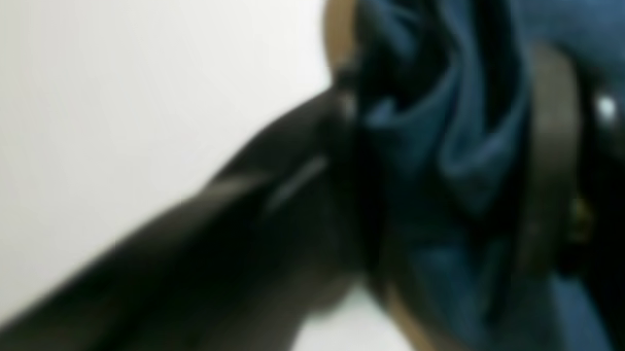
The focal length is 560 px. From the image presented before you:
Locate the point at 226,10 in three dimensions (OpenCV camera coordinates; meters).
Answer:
(-0.017, -0.035, 0.122)

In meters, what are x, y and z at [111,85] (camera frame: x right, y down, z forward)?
(-0.037, -0.018, 0.120)

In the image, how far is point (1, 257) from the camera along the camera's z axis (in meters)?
0.118

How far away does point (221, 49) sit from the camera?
12.1cm

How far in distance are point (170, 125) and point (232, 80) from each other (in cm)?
1.4

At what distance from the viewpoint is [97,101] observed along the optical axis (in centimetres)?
12.0

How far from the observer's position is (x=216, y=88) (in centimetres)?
12.0

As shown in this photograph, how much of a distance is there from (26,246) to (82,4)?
47 millimetres

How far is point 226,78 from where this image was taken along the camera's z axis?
0.120 metres

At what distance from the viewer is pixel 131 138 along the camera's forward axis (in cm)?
11.9

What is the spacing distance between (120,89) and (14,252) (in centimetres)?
3.4

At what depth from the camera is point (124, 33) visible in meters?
0.121

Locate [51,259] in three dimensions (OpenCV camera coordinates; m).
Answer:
(-0.045, 0.015, 0.118)

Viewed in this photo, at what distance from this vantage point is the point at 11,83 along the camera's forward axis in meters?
0.121

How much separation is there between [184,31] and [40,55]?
0.026 metres

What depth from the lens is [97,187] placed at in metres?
0.118
